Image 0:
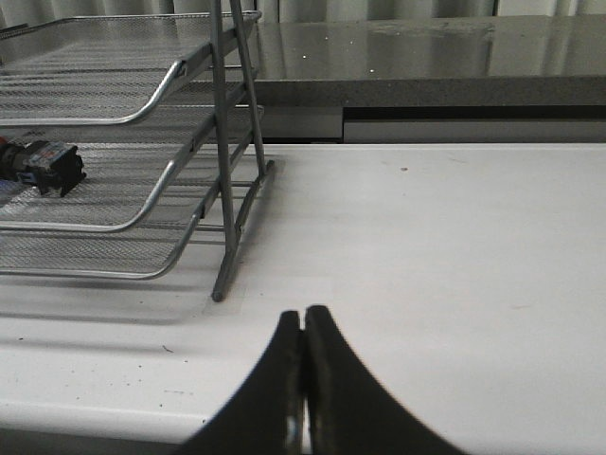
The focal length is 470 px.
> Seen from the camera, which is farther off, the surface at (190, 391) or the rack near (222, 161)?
rack near (222, 161)
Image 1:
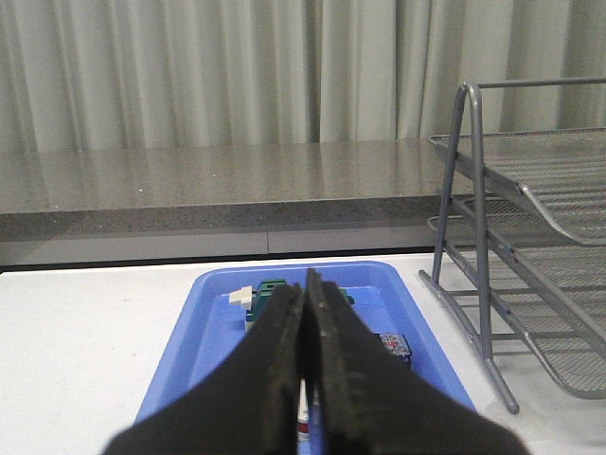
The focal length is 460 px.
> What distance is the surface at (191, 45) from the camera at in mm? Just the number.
1161
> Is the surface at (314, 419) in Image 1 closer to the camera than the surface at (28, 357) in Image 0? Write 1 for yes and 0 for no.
1
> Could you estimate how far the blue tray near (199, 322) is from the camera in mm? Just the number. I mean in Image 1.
530
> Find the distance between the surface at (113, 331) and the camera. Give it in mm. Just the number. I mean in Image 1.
545
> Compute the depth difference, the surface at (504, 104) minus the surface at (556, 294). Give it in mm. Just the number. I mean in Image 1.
917
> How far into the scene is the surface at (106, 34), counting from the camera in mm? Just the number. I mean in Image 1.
1185
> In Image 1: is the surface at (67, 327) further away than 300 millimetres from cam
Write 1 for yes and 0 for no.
1
